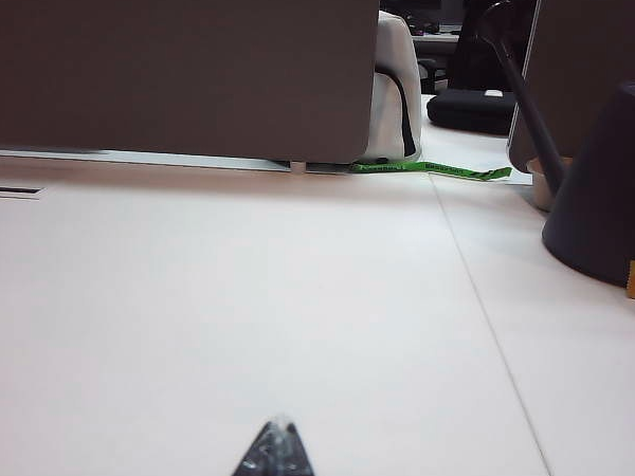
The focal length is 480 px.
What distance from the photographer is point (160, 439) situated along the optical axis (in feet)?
0.944

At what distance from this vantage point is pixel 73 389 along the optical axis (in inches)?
12.66

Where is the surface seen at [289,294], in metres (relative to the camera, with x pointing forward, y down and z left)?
(0.428, 0.050, 0.025)

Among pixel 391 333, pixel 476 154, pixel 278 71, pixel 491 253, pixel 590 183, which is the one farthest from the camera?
pixel 476 154

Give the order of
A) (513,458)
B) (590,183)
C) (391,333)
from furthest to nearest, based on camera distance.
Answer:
(590,183) → (391,333) → (513,458)

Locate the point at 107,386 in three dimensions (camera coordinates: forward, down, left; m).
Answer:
(0.325, 0.099, 0.140)

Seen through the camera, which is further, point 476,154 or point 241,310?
point 476,154

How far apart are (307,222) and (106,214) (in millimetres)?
236

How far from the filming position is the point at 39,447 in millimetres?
280

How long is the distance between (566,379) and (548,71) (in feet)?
1.456

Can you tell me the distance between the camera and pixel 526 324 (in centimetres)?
39.8

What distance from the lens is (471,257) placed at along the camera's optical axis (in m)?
0.498

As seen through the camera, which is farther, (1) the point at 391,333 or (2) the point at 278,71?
(2) the point at 278,71

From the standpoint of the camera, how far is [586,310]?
418 mm

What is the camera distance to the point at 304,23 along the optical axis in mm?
610

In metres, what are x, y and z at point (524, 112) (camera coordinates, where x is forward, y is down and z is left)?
(0.598, -0.156, -0.258)

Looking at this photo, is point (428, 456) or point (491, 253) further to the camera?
point (491, 253)

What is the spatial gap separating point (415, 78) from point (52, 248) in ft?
1.779

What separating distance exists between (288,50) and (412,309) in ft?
1.284

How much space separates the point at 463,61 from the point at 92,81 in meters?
3.038

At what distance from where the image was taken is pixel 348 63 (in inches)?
24.80

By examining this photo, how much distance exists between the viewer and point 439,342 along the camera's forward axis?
0.374m

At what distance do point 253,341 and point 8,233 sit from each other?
326 millimetres
